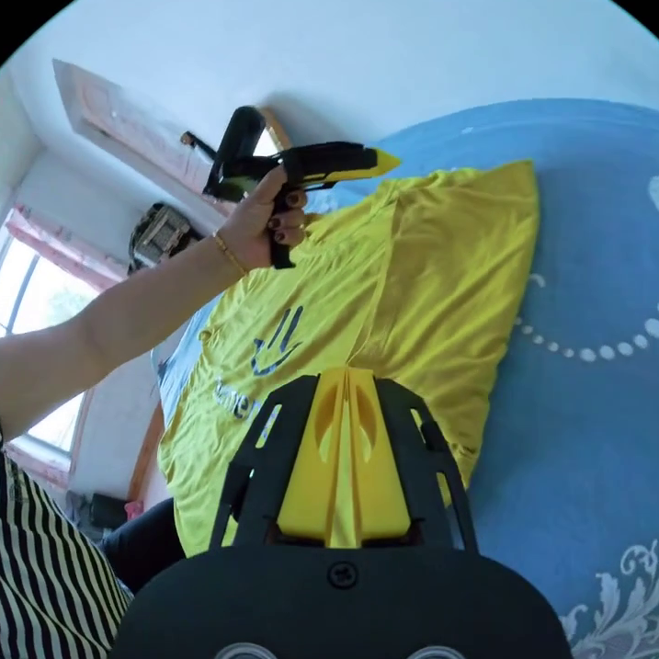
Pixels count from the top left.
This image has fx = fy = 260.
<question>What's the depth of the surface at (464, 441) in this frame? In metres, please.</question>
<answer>0.157m</answer>
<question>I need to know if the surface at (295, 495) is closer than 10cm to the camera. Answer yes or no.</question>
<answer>yes</answer>
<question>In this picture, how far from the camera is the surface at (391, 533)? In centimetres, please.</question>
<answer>4.9cm</answer>
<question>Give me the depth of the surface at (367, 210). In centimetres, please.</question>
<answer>44.6cm</answer>
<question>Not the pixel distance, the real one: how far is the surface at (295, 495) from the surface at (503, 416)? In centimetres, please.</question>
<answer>17.2cm</answer>
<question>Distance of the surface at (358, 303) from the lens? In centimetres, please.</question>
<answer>34.1cm</answer>
